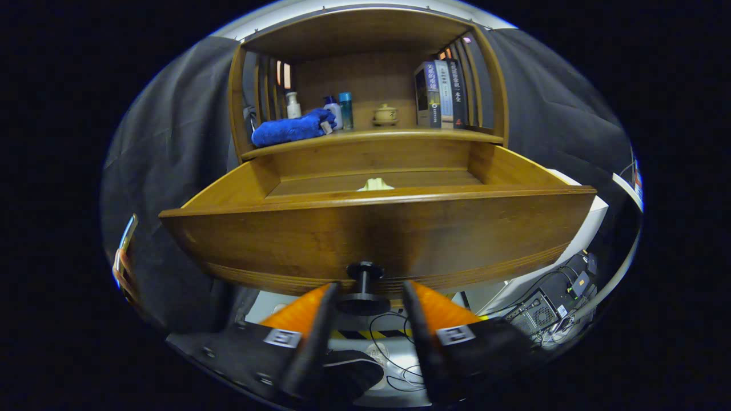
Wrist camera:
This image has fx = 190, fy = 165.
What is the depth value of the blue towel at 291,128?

336 mm

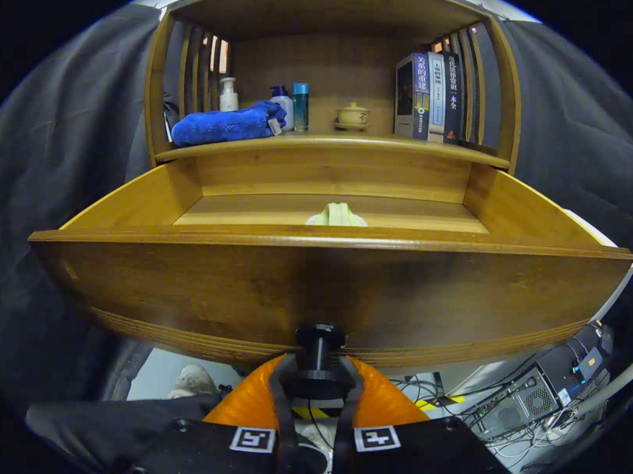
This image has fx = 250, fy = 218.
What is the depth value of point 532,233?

230 mm

